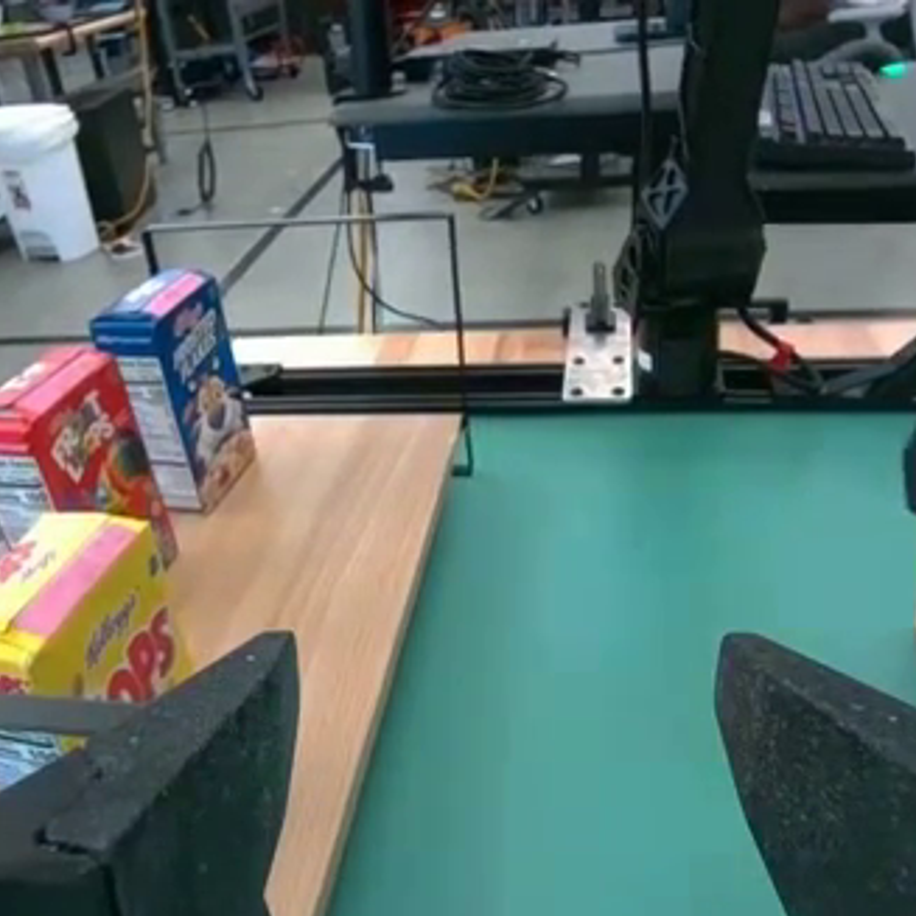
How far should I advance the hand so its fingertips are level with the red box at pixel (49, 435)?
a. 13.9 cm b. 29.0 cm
b
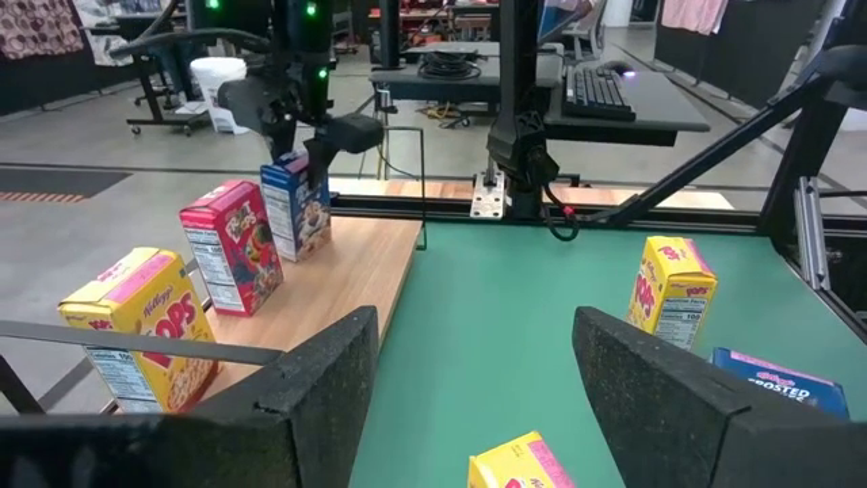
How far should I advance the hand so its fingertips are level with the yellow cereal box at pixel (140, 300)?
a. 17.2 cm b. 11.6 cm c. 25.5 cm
a
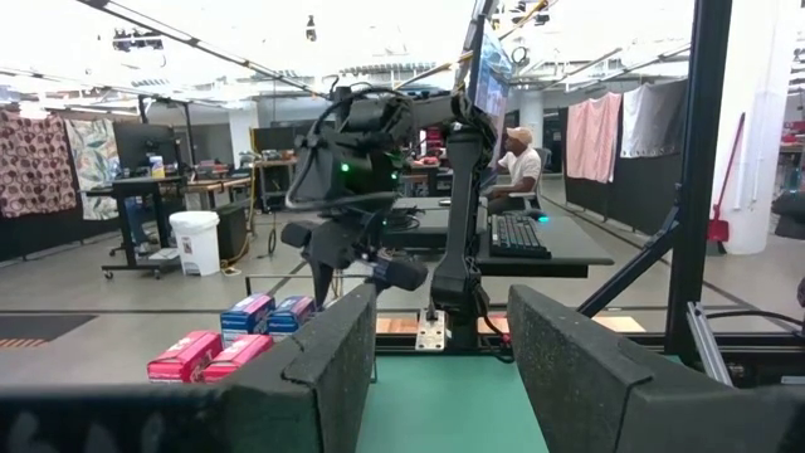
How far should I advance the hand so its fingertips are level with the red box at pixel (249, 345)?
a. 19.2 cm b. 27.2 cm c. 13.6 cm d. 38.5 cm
b
